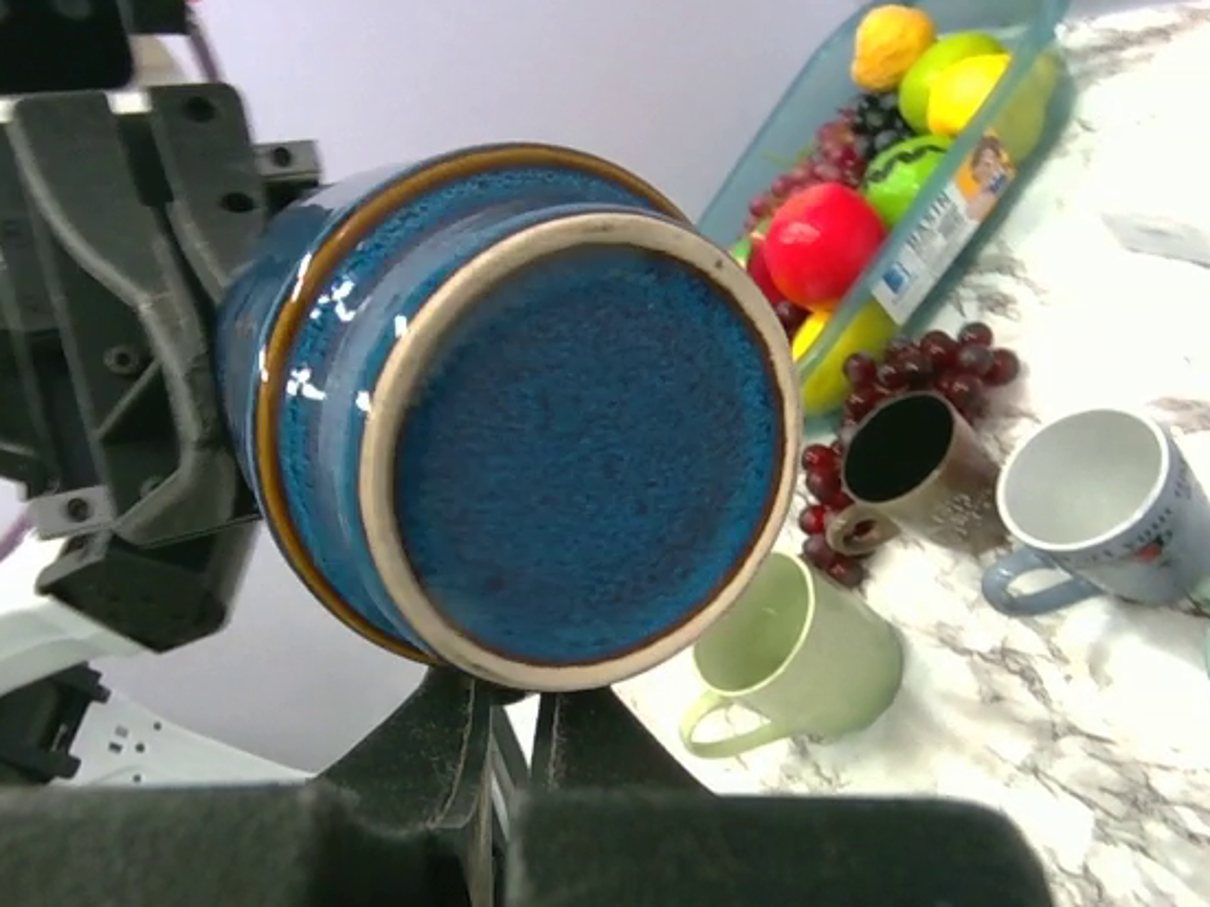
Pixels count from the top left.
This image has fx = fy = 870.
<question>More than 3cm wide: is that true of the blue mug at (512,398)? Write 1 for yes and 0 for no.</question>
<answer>1</answer>
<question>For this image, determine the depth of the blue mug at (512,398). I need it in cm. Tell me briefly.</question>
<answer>Roughly 9cm from the viewpoint.</answer>
